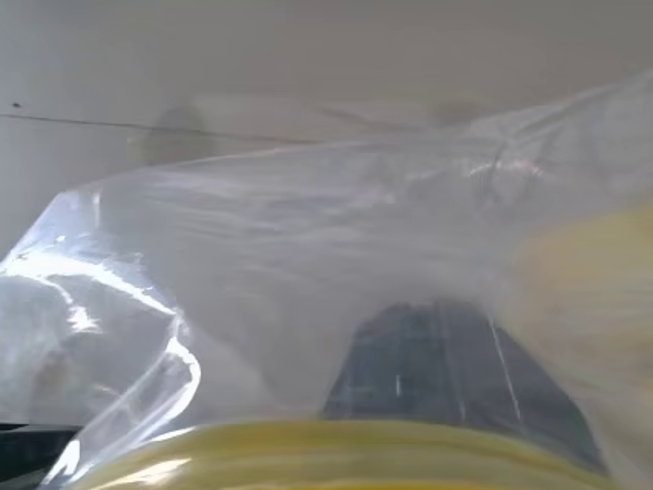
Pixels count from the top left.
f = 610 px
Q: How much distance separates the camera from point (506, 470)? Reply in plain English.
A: Looking through the camera, point (506, 470) is about 6.4 centimetres away.
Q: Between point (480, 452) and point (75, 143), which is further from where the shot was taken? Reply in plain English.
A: Between point (75, 143) and point (480, 452), the greater distance from the camera belongs to point (75, 143).
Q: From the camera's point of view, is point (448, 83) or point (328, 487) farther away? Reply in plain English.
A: Between point (328, 487) and point (448, 83), the one lying at greater depth is point (448, 83).
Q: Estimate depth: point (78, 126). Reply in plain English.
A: The distance between the lens and point (78, 126) is 27.8 centimetres.
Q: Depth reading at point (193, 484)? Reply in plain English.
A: Point (193, 484) sits 6.7 centimetres from the camera.
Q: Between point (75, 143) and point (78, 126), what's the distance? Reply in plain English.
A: The distance of point (75, 143) from point (78, 126) is about 1.2 centimetres.
